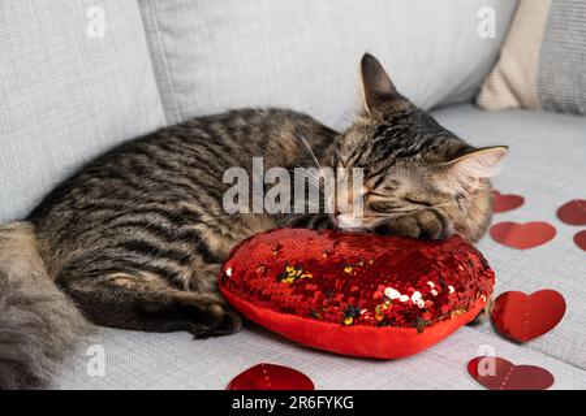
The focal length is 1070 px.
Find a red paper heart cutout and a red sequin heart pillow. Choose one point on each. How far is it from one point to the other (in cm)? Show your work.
Red paper heart cutout: at (271, 378), depth ≈ 74.8 cm
Red sequin heart pillow: at (356, 289), depth ≈ 75.8 cm
Difference in the image plane ≈ 8.6 cm
Depth difference = 75.8 - 74.8 = 1.0 cm
Straight-line distance = √(difference in the image plane² + depth difference²) = √(8.6² + 1.0²) = 8.7 cm
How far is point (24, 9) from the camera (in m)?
0.846
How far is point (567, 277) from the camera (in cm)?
87.8
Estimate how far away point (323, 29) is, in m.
1.026
